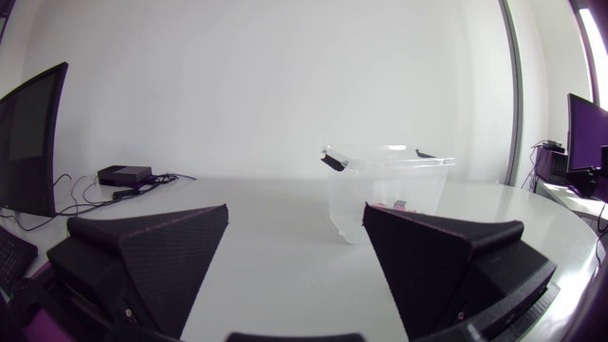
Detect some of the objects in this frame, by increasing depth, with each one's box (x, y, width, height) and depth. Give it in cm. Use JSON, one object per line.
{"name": "clear plastic bin", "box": [322, 145, 132, 99], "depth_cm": 35.9}
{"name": "black box", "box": [98, 165, 54, 24], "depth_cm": 62.2}

